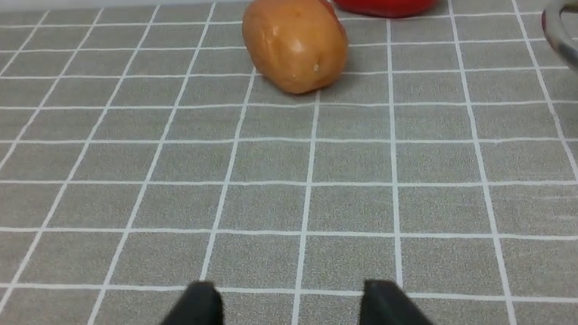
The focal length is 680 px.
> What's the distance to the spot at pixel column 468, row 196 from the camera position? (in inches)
~13.9 inches
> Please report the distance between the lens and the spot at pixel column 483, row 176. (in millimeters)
~366 millimeters
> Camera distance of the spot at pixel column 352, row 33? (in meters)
~0.499 meters
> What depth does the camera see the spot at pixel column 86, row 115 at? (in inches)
~17.3 inches
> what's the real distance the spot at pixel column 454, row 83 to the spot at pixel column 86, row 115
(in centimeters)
~23.6 centimeters
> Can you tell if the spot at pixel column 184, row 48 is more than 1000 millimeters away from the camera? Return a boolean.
False
